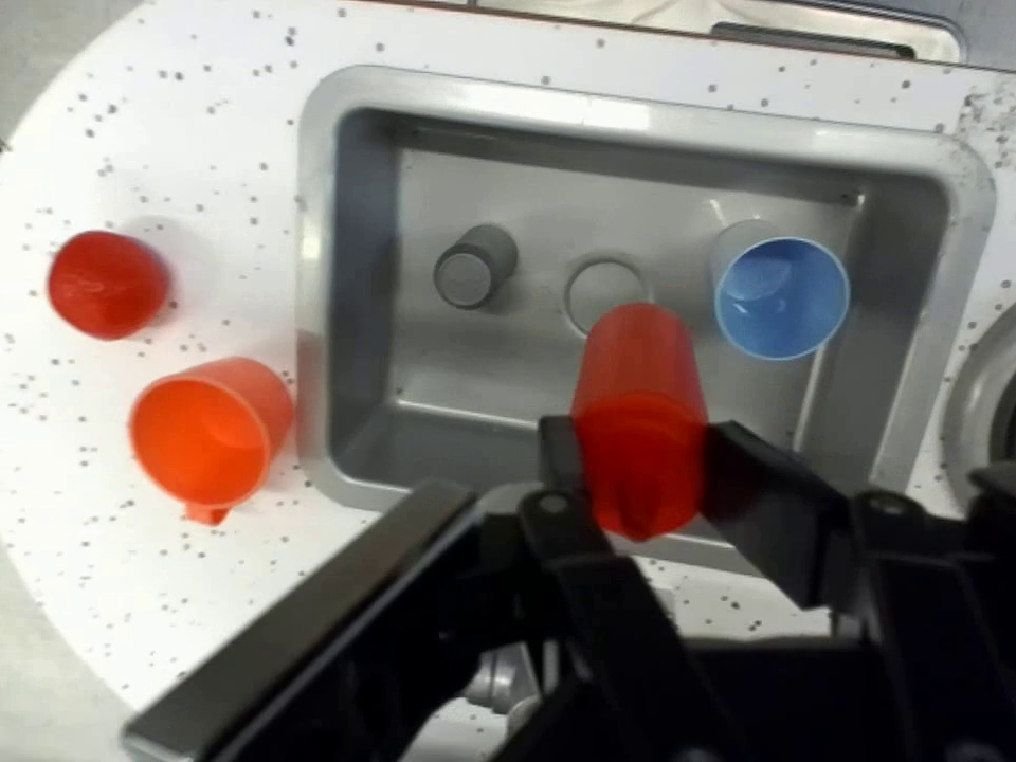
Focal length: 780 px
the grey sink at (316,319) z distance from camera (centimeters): 32.3
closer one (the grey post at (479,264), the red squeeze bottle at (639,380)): red squeeze bottle
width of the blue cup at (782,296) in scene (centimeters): 4.9
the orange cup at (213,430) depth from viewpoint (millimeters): 336
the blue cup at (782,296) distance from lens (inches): 12.1
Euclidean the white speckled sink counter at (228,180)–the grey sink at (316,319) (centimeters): 6.5
